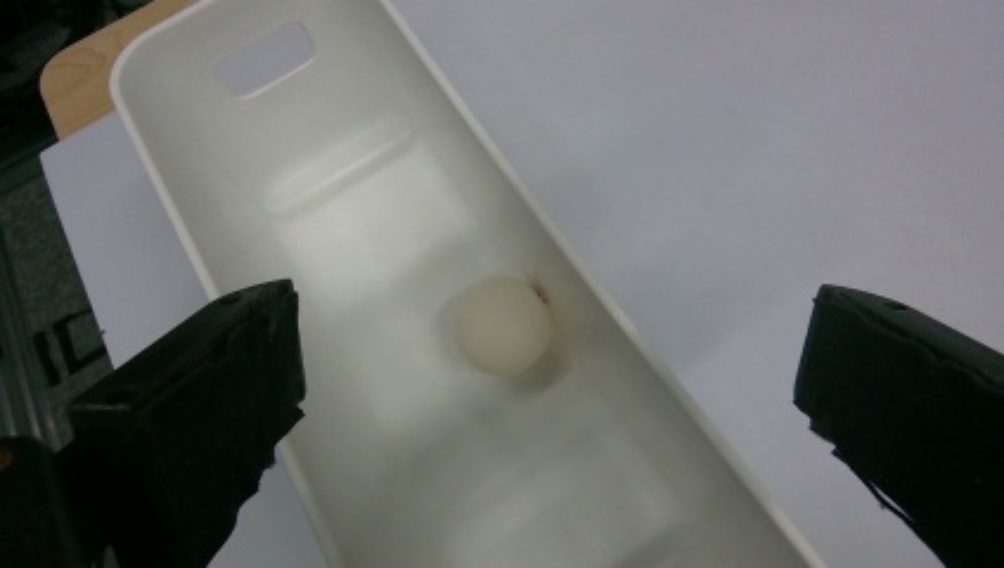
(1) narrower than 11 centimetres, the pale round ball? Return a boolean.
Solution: true
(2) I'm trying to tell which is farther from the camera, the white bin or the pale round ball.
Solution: That would be the pale round ball.
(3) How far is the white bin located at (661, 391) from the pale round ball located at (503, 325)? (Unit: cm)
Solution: About 10.1 centimetres apart.
